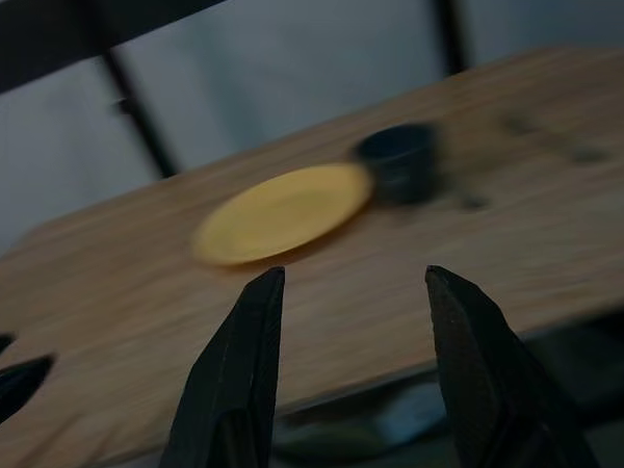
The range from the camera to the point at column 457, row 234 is 34.7 cm.
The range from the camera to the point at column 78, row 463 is 27.3 cm.
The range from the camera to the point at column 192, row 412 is 6.4 cm.
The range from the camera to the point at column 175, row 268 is 48.8 cm.
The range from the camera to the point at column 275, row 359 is 8.5 cm.
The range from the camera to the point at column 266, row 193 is 58.9 cm.
